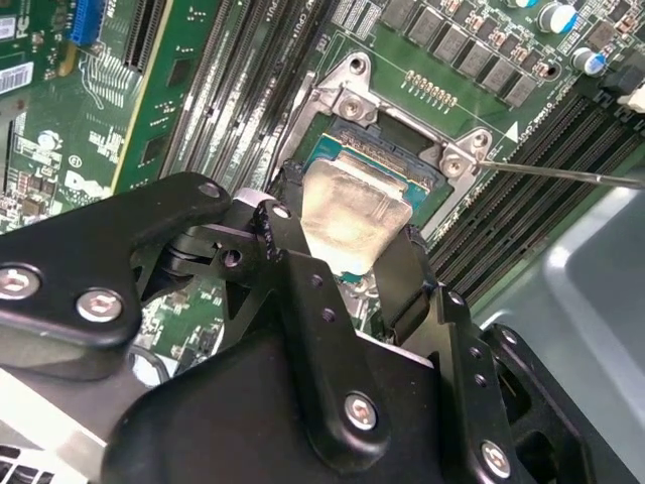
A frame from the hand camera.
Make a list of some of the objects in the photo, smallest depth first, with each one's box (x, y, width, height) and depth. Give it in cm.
1. cylindrical capacitor: [537, 2, 40, 32]; 12.3 cm
2. blue connector: [70, 0, 35, 45]; 12.7 cm
3. cylindrical capacitor: [571, 47, 36, 30]; 13.2 cm
4. metal CPU socket bracket: [277, 51, 216, 187]; 14.0 cm
5. green motherboard: [0, 0, 645, 371]; 14.9 cm
6. gray metal panel: [476, 189, 169, 293]; 16.1 cm

